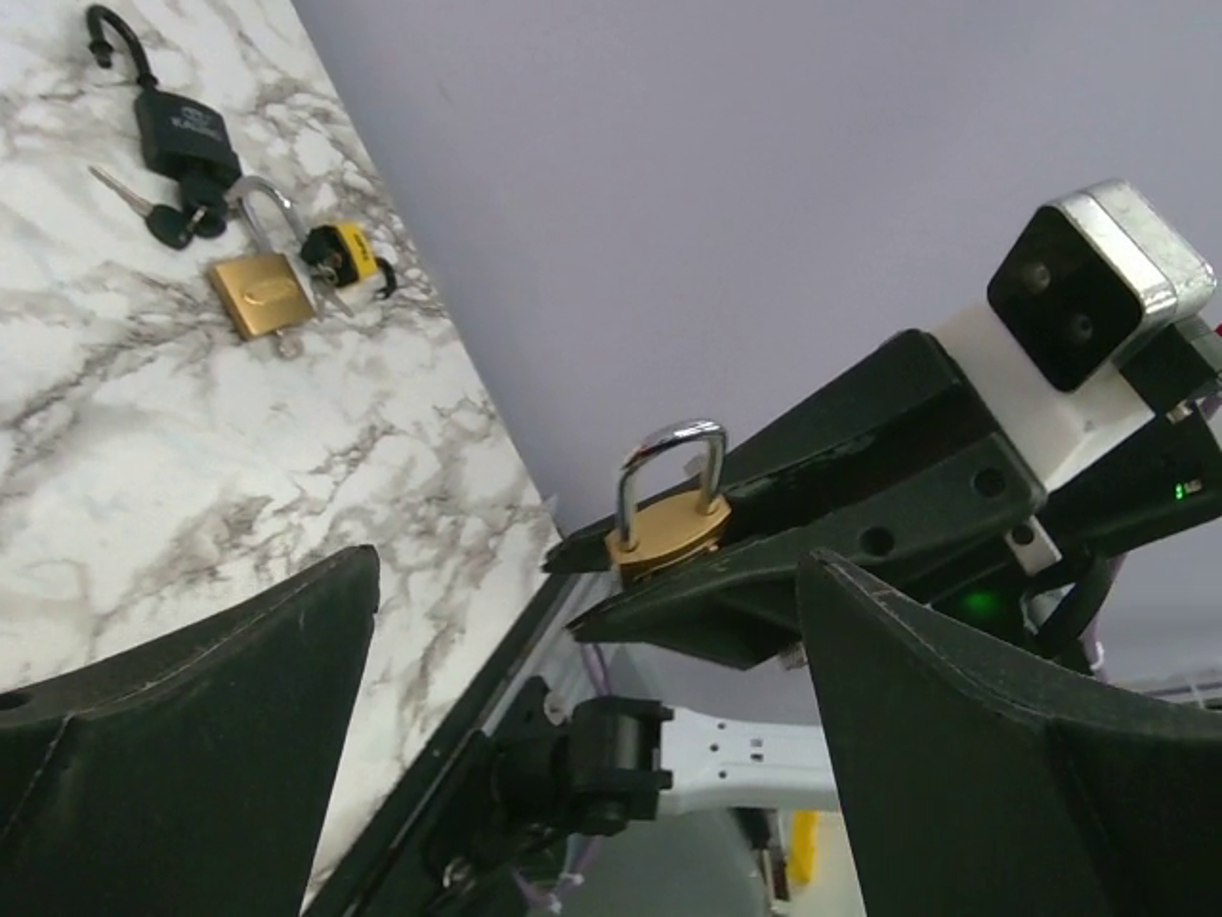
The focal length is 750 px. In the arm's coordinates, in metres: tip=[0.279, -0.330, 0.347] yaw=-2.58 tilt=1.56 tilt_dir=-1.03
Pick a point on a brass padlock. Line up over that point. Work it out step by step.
Brass padlock: pixel (260, 291)
Going straight down, the gripper lands: left of the picture
Error right in the picture ≈ 0.045 m
Error up in the picture ≈ 0.331 m
Picture right, in the arm's axes = (cos(yaw), sin(yaw)) = (cos(-2.58), sin(-2.58)) = (-0.846, -0.533)
Picture up, in the arm's axes = (-sin(yaw), cos(yaw)) = (0.533, -0.846)
Move = error right × picture right + error up × picture up = 0.045 × (-0.846, -0.533) + 0.331 × (0.533, -0.846) = (0.138, -0.304) m
Goal = tip + move = (0.279, -0.330) + (0.138, -0.304) = (0.417, -0.634) m
Length of the move = √(0.138² + (-0.304)²) = 0.334 m
Lined up already (within 0.02 m)? 0.334 ≥ 0.02, so no
